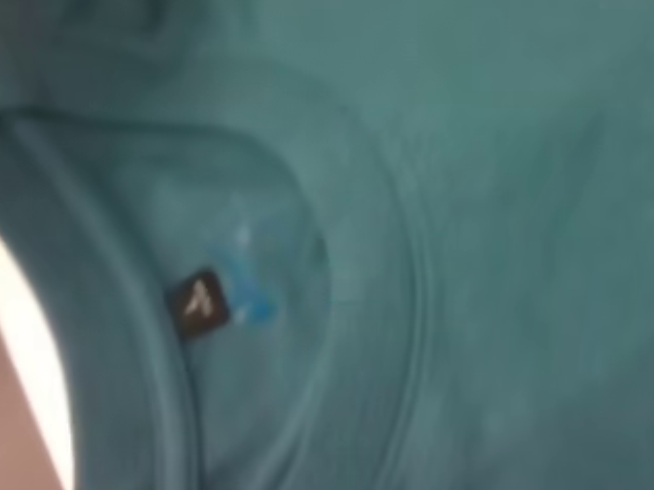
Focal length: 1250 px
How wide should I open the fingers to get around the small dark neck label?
0.6 inches
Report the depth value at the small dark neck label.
13.3 inches
